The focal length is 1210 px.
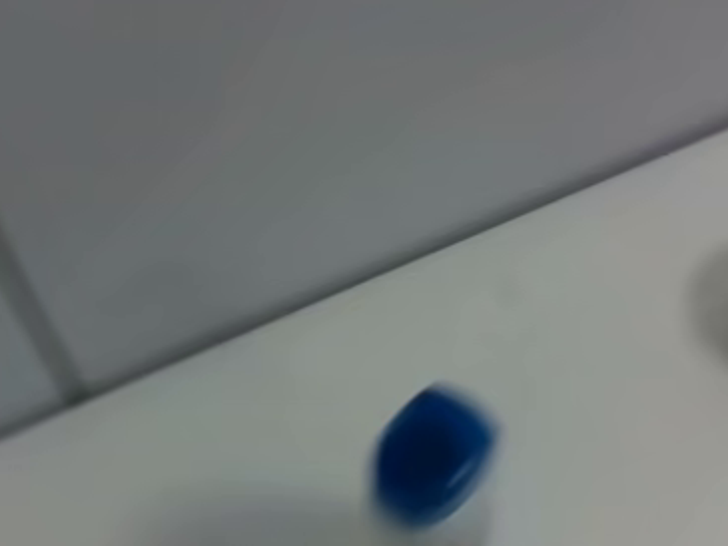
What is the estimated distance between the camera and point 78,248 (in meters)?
0.513

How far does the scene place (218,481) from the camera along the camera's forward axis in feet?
1.805

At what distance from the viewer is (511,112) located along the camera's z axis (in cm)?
57.5

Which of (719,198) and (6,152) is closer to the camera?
(6,152)

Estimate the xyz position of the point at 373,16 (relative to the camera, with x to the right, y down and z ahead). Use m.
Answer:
(0.004, -0.101, 0.487)

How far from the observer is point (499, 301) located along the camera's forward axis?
592 mm

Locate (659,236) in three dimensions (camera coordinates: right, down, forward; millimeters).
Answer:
(149, -18, 618)

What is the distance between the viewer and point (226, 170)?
519mm

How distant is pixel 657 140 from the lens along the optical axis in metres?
0.651

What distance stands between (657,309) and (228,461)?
220 mm

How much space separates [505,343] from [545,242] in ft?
0.206

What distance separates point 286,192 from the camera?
1.795ft

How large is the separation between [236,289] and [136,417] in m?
0.077

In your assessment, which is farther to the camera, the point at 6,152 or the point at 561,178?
the point at 561,178

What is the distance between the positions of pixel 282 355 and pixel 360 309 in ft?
0.156

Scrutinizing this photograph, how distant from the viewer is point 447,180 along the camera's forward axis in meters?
0.594

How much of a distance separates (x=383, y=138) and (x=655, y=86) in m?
0.155

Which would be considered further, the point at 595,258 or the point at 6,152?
the point at 595,258

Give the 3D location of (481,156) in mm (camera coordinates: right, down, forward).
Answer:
(57, -56, 592)

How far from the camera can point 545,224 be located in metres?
0.617

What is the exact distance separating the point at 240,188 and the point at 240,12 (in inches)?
3.89
